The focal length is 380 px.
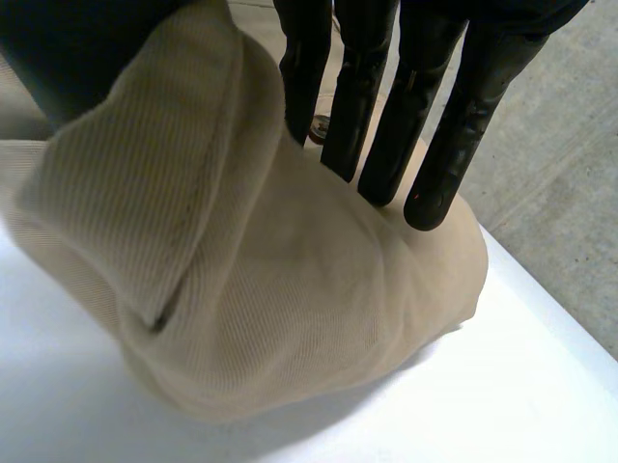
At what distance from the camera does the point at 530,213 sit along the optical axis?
0.552m

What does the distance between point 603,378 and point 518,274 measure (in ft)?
0.486

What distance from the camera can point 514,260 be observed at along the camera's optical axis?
538 mm

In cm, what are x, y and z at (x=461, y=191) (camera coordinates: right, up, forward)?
(25.6, 6.1, 62.6)

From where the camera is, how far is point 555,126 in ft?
1.769

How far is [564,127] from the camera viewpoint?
1.744 ft

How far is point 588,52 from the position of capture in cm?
52.0

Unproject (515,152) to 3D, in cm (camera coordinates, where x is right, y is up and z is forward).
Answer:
(31.8, 11.5, 57.4)

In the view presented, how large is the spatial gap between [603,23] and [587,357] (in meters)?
0.443

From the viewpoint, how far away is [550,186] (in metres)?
0.538

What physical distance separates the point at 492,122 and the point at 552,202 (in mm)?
156

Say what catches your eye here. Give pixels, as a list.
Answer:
- beige cloth [269, 290]

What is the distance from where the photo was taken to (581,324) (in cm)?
49.9

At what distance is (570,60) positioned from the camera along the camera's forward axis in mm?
533

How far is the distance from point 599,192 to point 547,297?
15.6cm

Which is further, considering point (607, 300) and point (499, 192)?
point (499, 192)
